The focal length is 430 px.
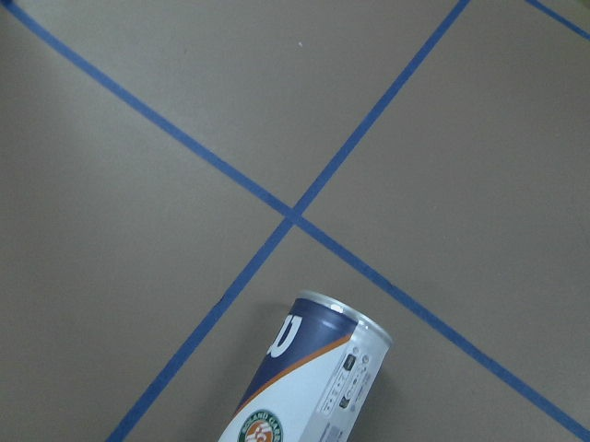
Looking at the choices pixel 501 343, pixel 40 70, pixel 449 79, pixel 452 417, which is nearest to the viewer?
pixel 452 417

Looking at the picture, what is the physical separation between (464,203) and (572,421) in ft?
0.659

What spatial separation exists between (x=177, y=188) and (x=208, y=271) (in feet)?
0.263

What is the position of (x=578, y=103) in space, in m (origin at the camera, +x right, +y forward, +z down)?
(0.306, 0.459, -0.129)

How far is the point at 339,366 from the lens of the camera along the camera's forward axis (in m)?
0.272

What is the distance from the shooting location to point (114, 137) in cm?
38.5

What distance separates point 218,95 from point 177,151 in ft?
0.233

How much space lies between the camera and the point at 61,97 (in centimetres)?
39.2

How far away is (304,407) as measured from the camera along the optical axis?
0.264 meters

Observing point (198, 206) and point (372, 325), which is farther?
point (198, 206)

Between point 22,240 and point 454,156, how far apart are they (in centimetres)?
39.2

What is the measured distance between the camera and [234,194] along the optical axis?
0.380 meters

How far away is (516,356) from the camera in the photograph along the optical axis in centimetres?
36.0

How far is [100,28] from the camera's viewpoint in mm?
421

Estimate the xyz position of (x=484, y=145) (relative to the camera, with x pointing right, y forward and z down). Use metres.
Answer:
(0.189, 0.427, -0.077)

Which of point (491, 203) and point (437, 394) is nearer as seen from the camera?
point (437, 394)

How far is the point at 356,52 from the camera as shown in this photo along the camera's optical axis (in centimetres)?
44.8

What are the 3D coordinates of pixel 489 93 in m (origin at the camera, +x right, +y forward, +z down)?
(0.205, 0.450, -0.136)

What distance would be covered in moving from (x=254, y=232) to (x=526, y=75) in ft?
1.133

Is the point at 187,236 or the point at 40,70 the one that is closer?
the point at 187,236

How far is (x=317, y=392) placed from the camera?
0.875ft

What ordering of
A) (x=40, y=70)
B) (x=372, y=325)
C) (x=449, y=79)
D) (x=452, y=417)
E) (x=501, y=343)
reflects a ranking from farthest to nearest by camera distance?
(x=449, y=79)
(x=40, y=70)
(x=501, y=343)
(x=452, y=417)
(x=372, y=325)

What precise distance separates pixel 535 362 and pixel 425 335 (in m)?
0.097
